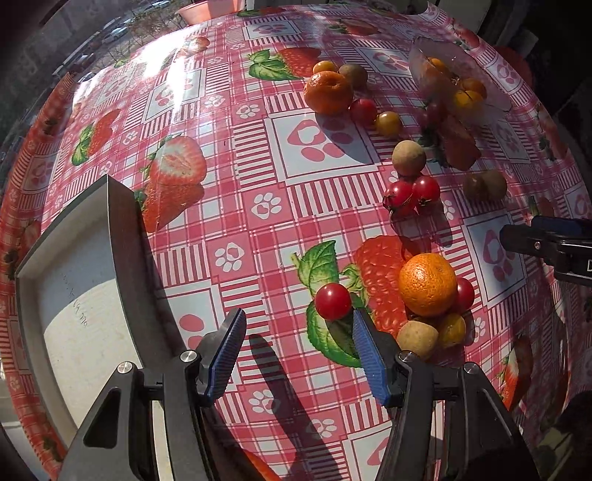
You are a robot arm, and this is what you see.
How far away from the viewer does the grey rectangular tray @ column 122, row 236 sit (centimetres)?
11.4
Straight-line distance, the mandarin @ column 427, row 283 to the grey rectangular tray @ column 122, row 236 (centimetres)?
18.0
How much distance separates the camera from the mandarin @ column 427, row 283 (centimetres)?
10.3
